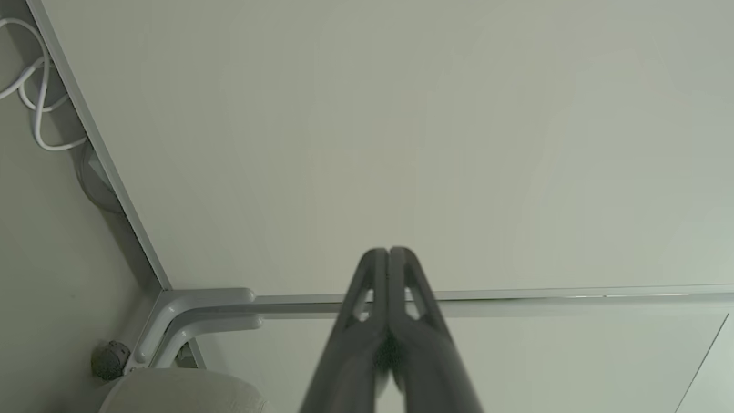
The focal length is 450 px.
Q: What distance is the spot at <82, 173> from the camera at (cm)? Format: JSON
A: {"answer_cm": 77.8}
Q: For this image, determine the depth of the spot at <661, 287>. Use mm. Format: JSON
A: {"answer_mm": 820}
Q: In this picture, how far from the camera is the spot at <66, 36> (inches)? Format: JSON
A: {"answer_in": 25.1}
